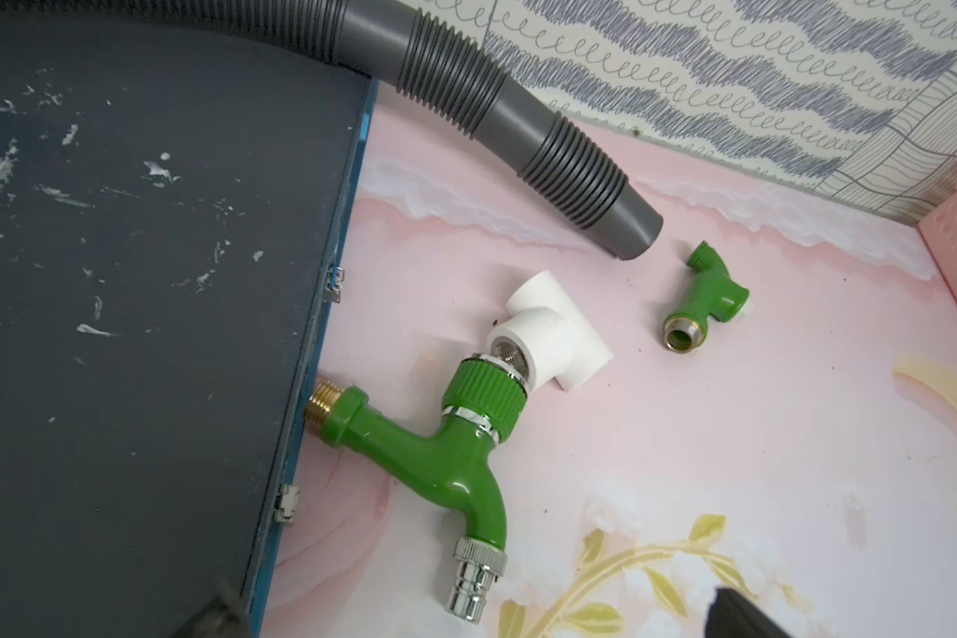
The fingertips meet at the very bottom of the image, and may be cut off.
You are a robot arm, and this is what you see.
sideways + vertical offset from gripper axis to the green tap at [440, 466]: The alignment correction needed for the green tap at [440, 466] in the end effector's frame is 17 mm to the left and 54 mm down.
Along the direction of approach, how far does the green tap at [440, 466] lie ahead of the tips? To be level with the green tap at [440, 466], the gripper must still advance 108 mm.
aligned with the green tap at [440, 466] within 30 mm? No.
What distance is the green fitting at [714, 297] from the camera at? The depth of the green fitting at [714, 297] is 340 mm.
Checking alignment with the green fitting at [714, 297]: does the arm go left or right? Relative to my fingers, the green fitting at [714, 297] is on my right.
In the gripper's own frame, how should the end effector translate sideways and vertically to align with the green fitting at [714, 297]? The in-plane displacement from the gripper axis to the green fitting at [714, 297] amounts to 169 mm to the right and 35 mm down.
